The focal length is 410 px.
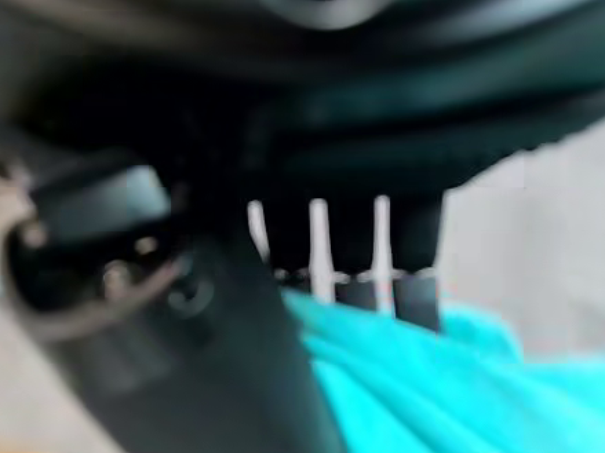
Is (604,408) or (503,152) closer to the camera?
(503,152)

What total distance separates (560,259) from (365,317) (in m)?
0.676

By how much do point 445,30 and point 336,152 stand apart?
0.080 ft

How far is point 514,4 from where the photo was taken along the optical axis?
0.188ft

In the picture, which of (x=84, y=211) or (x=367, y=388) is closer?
(x=84, y=211)

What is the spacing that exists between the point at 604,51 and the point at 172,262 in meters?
0.072

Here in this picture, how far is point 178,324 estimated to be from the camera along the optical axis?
66 mm

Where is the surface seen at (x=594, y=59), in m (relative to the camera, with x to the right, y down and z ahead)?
(0.043, -0.025, 0.060)

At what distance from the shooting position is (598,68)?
0.061 meters

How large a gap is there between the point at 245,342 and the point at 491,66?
0.190 ft

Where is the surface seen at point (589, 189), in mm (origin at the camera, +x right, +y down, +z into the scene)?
(487, -64, 671)

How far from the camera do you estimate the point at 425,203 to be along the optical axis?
0.126m

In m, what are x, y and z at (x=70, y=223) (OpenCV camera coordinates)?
(-0.037, 0.000, 0.071)

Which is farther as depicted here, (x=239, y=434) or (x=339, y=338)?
(x=339, y=338)

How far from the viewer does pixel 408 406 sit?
4.38 inches

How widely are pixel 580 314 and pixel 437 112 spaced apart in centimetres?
70.2

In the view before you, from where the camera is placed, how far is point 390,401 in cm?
11.3

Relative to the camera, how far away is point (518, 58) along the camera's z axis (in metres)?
0.059

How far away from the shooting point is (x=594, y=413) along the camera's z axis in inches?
4.93

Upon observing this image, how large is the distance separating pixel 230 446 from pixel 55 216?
49mm

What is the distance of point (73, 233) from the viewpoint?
0.237ft
